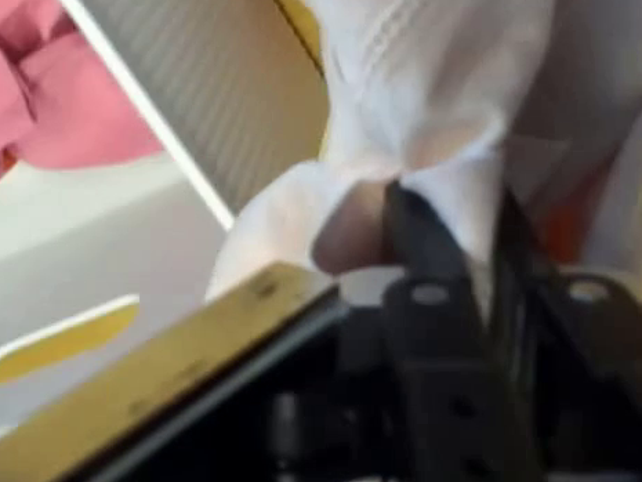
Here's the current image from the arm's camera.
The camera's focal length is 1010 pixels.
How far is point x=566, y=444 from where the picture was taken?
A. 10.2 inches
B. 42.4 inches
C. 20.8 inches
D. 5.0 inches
D
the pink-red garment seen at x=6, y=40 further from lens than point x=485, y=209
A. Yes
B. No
A
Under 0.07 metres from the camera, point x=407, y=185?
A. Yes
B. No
B
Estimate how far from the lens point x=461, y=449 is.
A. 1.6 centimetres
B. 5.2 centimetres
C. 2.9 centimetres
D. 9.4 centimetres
D
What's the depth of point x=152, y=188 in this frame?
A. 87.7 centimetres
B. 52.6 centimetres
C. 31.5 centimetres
B
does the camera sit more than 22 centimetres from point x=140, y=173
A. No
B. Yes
B
